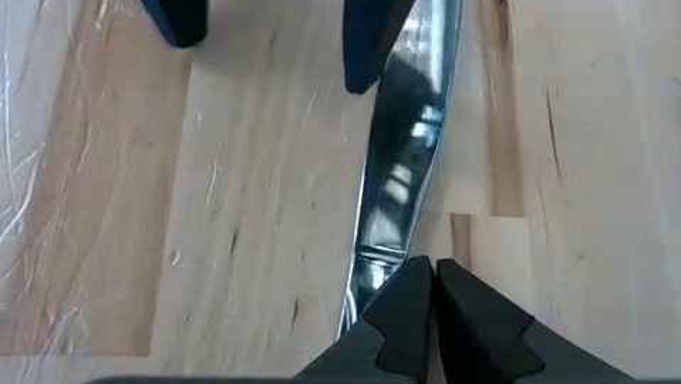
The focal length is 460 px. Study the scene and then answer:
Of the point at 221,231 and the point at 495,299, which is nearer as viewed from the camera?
the point at 495,299

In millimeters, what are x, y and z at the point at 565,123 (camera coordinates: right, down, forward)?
(55, -17, 108)

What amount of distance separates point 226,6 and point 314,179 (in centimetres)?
4.8

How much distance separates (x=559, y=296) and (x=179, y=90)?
9.6 centimetres

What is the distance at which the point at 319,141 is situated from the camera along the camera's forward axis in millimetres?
104

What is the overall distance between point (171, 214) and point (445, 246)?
59 mm

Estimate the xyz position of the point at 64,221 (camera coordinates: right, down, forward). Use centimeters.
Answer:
(-5.5, 0.6, 9.8)

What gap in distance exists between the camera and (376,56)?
0.088 meters

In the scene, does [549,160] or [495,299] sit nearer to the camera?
[495,299]

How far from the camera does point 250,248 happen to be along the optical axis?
0.099 m

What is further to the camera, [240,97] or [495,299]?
[240,97]

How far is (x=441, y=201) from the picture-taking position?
0.102m

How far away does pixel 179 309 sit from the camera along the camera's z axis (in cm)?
9.5

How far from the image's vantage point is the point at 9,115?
10.3 centimetres

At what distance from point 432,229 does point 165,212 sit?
0.186 feet

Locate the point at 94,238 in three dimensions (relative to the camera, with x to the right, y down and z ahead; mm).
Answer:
(-49, 9, 97)

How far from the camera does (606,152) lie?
0.350ft

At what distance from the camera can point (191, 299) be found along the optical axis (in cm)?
9.6

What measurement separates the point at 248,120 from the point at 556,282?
78 millimetres

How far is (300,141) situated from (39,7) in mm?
65

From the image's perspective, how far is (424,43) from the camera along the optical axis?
110mm
